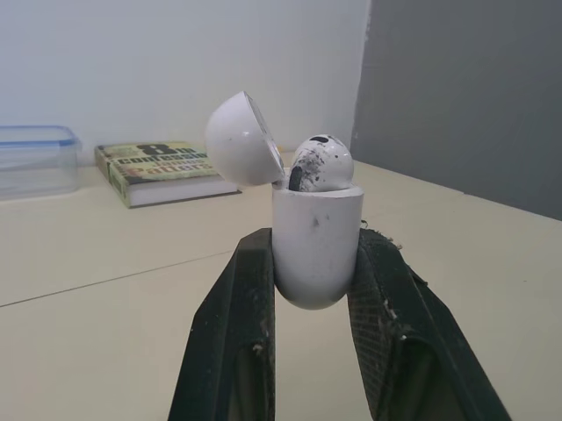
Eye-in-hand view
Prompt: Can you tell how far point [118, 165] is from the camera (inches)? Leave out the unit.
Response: 20.2

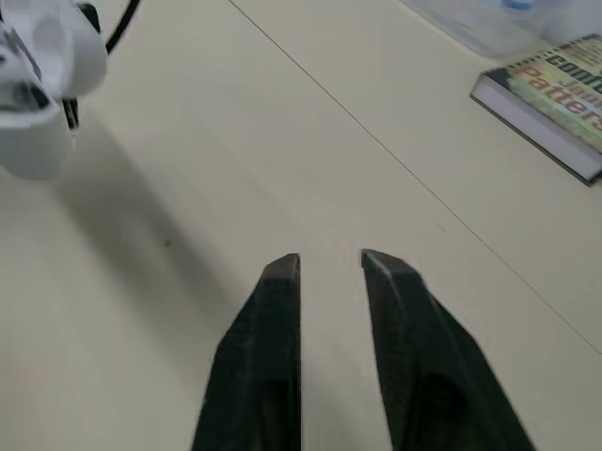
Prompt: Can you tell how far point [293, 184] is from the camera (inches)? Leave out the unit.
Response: 13.0

